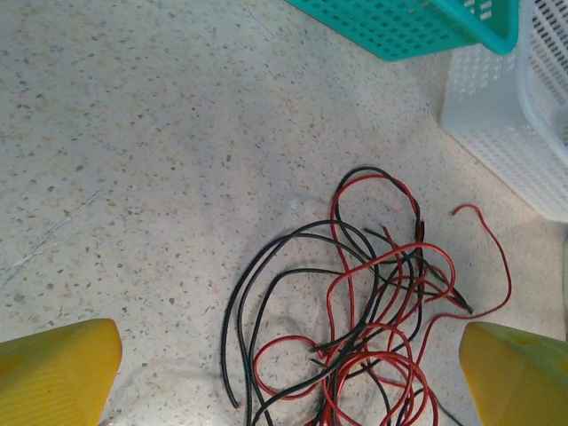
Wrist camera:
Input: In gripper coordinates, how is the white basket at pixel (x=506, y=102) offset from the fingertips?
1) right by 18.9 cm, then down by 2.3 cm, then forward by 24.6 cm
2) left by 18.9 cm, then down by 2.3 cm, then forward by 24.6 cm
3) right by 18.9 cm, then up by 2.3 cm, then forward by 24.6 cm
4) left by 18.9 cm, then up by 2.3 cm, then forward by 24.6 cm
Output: 3)
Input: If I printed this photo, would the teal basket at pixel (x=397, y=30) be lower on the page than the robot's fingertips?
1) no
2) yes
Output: 1)
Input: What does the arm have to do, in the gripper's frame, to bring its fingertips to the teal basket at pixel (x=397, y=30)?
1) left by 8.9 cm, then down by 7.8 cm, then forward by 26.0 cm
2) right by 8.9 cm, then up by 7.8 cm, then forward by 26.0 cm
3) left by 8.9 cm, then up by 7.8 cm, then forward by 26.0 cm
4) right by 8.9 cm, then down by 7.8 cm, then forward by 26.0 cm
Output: 2)
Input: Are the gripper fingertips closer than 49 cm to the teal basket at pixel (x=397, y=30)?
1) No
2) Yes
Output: 2)
